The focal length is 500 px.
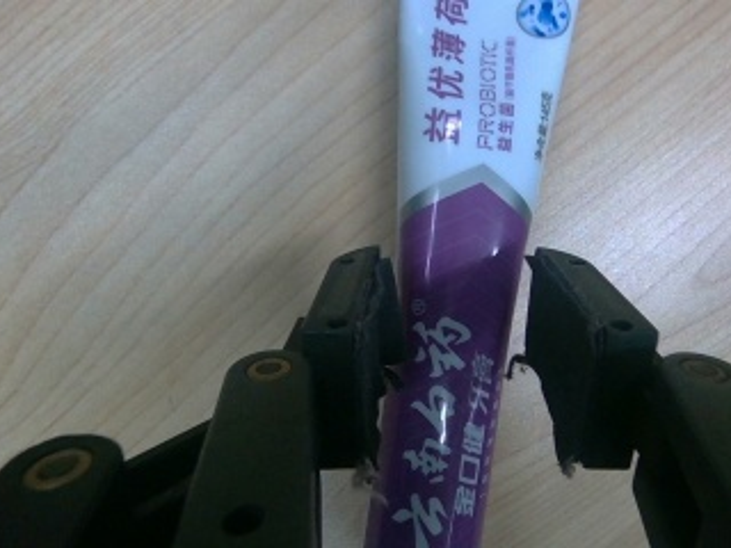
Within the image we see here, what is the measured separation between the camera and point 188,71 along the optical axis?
13.3 cm

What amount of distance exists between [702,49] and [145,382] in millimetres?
176

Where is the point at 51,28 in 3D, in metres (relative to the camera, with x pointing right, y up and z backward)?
(-0.080, 0.063, -0.134)

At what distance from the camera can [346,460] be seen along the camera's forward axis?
7.6 cm

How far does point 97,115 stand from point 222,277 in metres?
0.053

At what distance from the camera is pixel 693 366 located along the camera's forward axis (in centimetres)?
6.5

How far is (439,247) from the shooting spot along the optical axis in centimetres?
10.8

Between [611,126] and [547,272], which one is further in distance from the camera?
[611,126]

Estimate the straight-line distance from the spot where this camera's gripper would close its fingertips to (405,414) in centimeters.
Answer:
3.1

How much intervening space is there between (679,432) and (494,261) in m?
0.051

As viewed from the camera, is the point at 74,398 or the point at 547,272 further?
the point at 74,398

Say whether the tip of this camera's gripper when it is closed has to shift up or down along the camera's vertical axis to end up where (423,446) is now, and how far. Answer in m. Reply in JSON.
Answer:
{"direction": "down", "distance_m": 0.036}

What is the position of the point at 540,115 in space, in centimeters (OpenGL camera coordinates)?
(4.1, 3.7, -11.2)

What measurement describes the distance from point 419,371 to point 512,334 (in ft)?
0.113

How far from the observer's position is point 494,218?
0.108 m

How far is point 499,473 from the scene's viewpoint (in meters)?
0.137

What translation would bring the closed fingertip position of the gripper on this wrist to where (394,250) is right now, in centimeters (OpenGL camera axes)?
(-1.2, 0.9, -2.4)

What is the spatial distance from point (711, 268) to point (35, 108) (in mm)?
186

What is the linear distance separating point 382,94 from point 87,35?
3.04 inches

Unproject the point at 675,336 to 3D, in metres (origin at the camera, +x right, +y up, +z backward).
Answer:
(0.086, -0.018, -0.131)

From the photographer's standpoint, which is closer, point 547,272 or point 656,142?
point 547,272

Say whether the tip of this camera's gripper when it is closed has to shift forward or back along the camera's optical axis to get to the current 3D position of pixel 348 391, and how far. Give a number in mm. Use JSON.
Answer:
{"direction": "back", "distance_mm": 37}

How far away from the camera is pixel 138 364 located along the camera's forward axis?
0.461ft

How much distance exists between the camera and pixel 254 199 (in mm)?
135

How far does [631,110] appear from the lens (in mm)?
126
